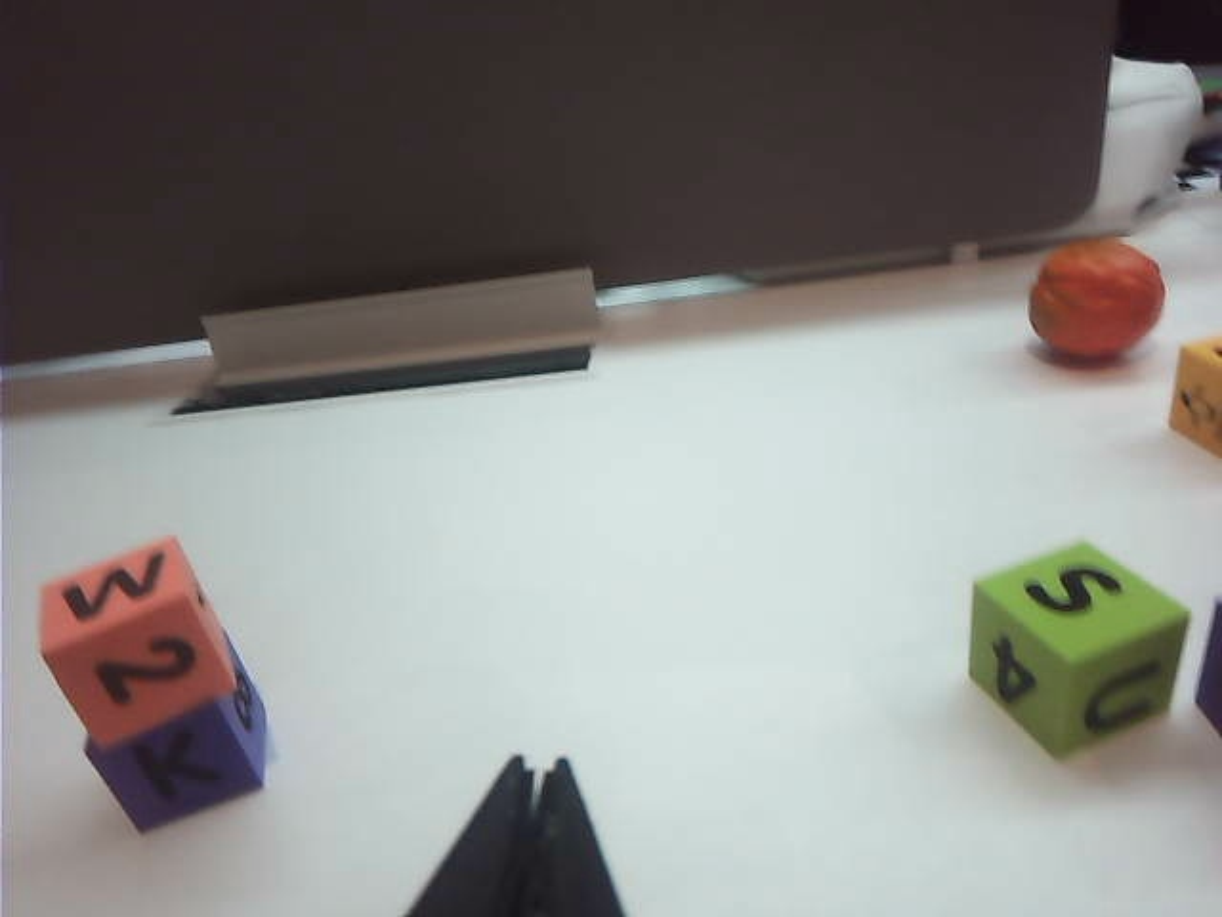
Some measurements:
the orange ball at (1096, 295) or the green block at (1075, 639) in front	green block
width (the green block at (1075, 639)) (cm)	7.5
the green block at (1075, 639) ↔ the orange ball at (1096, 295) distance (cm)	31.0
